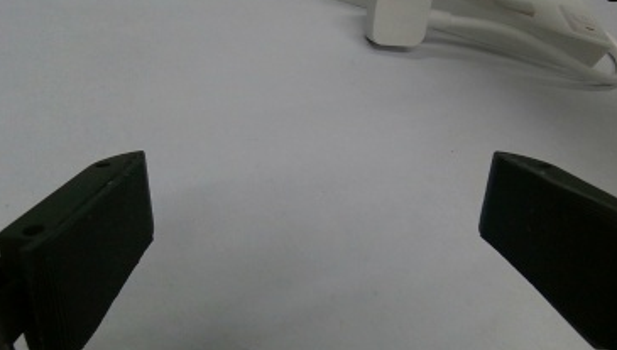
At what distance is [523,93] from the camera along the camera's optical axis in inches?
9.97

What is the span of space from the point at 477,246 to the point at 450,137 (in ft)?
0.211

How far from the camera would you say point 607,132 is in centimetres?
25.1

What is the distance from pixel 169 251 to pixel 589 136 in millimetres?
263

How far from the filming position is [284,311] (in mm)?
135

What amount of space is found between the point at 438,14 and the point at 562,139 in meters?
0.111

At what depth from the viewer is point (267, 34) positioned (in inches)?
8.71

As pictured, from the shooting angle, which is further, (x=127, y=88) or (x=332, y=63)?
(x=332, y=63)

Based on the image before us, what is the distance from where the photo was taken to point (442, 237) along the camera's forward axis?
0.171 m

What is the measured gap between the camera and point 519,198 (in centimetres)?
9.1

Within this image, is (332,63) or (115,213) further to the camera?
(332,63)

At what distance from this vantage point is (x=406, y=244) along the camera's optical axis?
0.539ft

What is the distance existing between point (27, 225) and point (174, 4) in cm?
19.8

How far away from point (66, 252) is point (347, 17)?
0.789 feet

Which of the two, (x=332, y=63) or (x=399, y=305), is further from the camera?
(x=332, y=63)

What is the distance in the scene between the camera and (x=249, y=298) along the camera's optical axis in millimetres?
134

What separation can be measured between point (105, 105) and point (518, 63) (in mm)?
278

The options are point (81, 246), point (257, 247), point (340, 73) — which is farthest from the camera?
point (340, 73)

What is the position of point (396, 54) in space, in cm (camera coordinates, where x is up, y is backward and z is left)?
(7.9, -24.3, -5.8)

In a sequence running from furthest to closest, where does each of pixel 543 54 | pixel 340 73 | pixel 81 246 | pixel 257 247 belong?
pixel 543 54 > pixel 340 73 > pixel 257 247 > pixel 81 246

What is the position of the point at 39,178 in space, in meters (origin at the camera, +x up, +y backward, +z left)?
(-0.001, -0.138, 0.105)

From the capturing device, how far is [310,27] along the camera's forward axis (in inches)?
9.31

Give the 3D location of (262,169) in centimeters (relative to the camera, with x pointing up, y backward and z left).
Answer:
(0.2, -16.6, 2.1)
